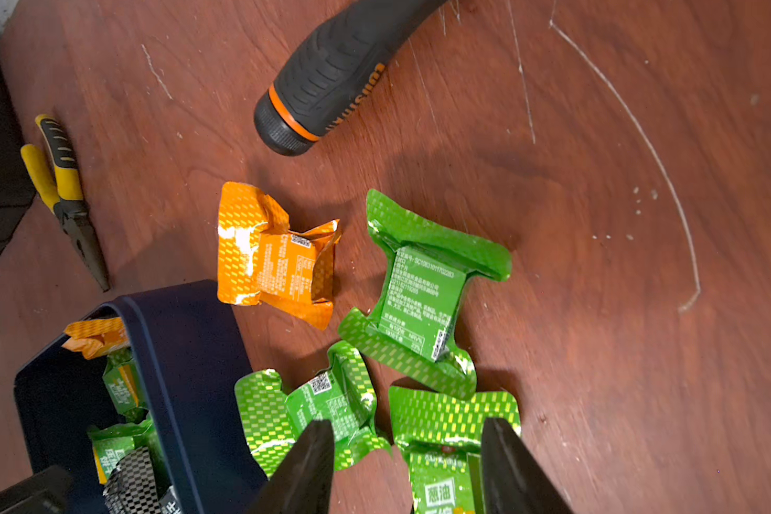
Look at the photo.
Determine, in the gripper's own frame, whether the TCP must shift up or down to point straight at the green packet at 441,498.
Down
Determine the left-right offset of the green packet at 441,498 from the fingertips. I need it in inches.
Right by 0.4 in
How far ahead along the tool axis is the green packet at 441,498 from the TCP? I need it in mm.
28 mm
